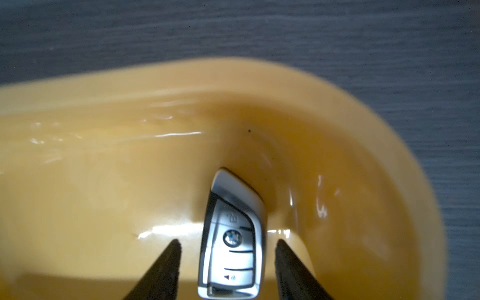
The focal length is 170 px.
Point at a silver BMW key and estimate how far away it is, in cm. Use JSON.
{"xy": [232, 250], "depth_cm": 9.2}
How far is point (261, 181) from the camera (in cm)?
9.9
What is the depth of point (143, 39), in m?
0.09
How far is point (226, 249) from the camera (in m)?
0.09
